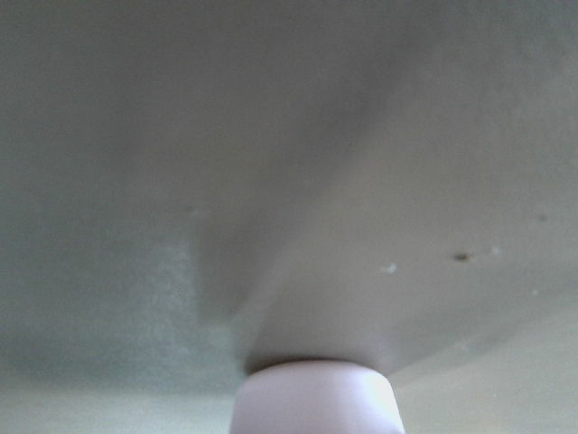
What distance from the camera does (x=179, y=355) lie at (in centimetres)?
13.5

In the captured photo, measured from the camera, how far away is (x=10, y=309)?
104mm

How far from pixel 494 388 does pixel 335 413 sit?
0.094 meters

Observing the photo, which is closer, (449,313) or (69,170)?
(69,170)

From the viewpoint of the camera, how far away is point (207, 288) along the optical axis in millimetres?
97

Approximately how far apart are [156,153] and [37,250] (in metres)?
0.040

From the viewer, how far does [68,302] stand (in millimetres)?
101

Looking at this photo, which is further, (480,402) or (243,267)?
(480,402)

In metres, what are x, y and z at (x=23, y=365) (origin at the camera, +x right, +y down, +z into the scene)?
(-0.091, 0.051, 0.142)

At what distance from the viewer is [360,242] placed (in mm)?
82

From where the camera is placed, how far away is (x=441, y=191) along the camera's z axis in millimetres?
69

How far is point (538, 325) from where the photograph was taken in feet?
0.390

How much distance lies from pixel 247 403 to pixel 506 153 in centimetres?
11.0

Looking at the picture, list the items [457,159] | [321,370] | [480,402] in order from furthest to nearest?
[480,402] > [321,370] > [457,159]

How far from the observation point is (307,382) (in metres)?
0.130

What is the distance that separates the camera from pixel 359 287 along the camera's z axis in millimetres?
98

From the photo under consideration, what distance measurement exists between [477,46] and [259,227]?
0.045 m

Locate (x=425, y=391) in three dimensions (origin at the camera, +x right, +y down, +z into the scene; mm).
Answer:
(58, 76, 180)

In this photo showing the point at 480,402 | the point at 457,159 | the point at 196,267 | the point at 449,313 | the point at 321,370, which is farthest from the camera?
the point at 480,402

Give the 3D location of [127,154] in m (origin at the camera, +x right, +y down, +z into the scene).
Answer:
(-0.024, -0.009, 0.061)

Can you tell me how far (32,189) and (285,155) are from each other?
0.041 meters

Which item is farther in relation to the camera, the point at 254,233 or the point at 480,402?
the point at 480,402

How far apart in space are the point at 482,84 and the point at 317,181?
0.027 meters
